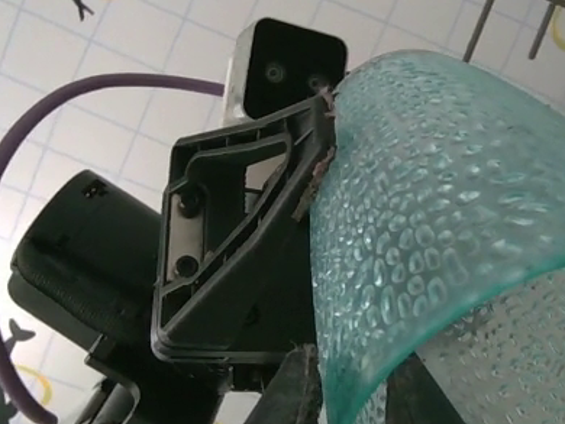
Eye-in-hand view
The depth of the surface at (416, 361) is 8 cm.
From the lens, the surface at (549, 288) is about 13 cm away.
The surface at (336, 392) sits 8 cm from the camera.
